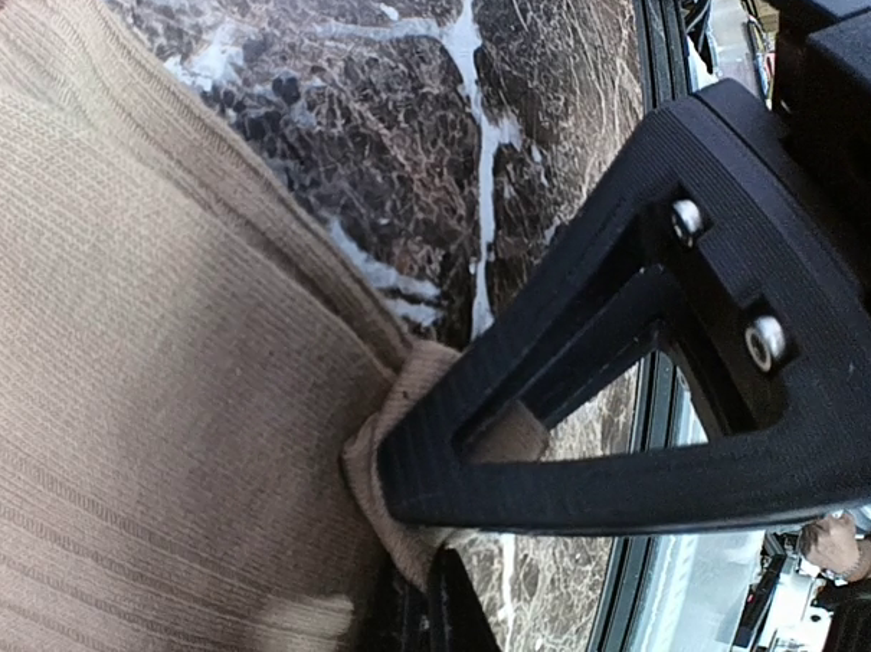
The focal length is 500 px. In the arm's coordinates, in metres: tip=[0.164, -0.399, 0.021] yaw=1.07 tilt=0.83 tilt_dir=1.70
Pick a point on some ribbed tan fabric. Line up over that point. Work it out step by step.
Ribbed tan fabric: at (180, 356)
Spot straight below the gripper: (396, 552)
Gap right in the image: about -0.043 m
Gap up in the image: about 0.045 m
Image right, in the arm's axes = (cos(yaw), sin(yaw)) = (cos(1.07), sin(1.07)) = (0.480, 0.877)
Image up, in the arm's axes = (-sin(yaw), cos(yaw)) = (-0.877, 0.480)
Move = gap right * image right + gap up * image up = -0.043 * (0.480, 0.877) + 0.045 * (-0.877, 0.480) = (-0.060, -0.016) m
Goal = tip + move = (0.164, -0.399) + (-0.060, -0.016) = (0.104, -0.415) m
Distance to move = sqrt((-0.060)^2 + (-0.016)^2) = 0.062 m
Lined up already (within 0.02 m)? 0.062 >= 0.02, so no
